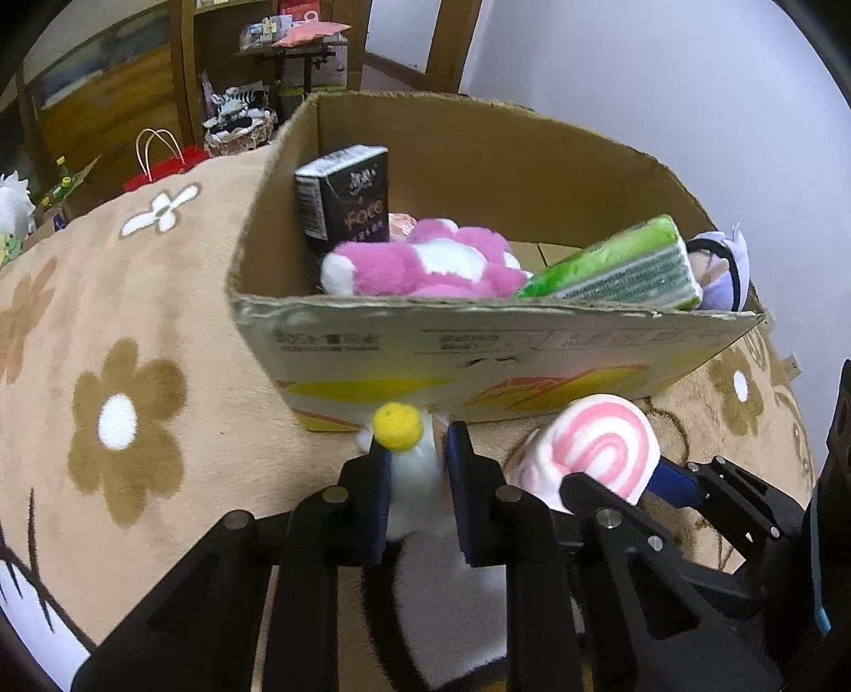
Q1. A person stands opposite the camera, facing it. Is 'reach right from the yellow pom-pom' the right advice for getting the green tissue pack?
A1. No.

Q2. If sunlight bounced off a mirror at the green tissue pack and landed on the pink plush, which way in the frame would the reflected light travel, right or left?
A2. Left.

